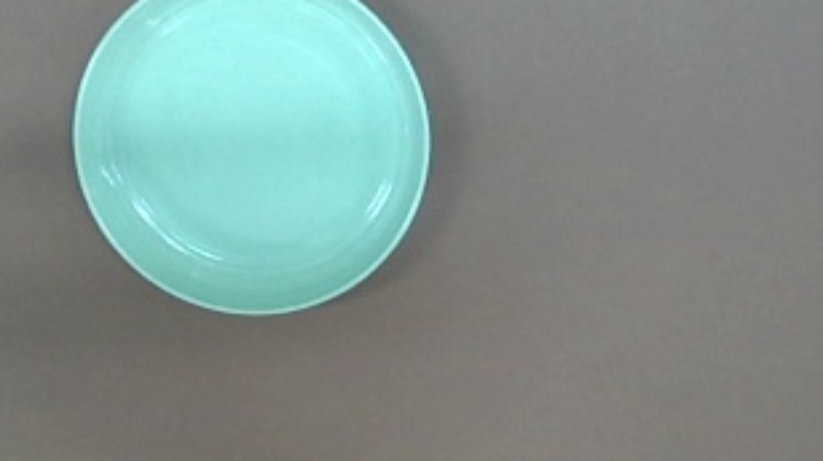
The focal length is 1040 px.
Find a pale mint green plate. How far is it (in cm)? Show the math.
Pixel: (253, 119)
Edge pixels: (76, 139), (427, 139)
Size in the image = 427 - 76 = 351 px
Physical size ≈ 19.7 cm
Distance = focal length × physical size / size in the image = 1040 × 19.7 / 351 = 58.4 cm
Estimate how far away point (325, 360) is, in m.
0.625
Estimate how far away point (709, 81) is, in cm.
59.3
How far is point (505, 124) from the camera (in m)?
0.599
